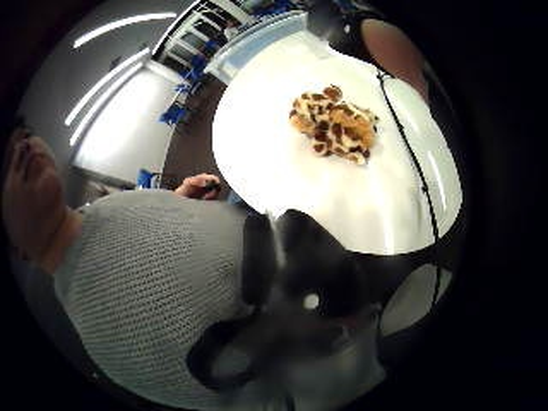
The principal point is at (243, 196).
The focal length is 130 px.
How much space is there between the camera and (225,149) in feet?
1.43
